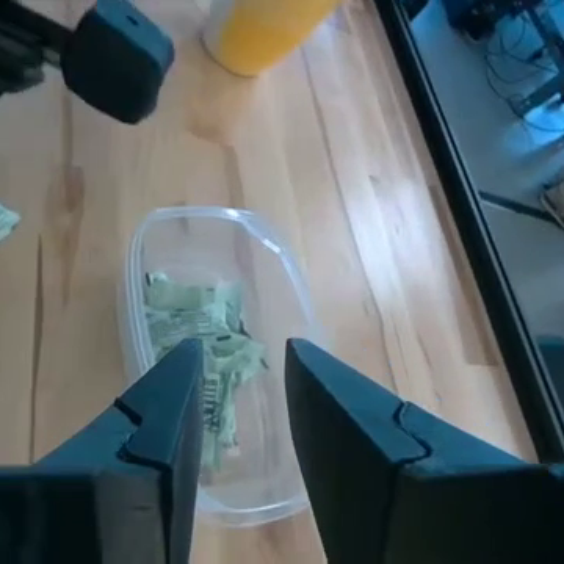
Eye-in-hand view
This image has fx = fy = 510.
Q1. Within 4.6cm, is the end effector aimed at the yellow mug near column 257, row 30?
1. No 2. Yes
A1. 1. No

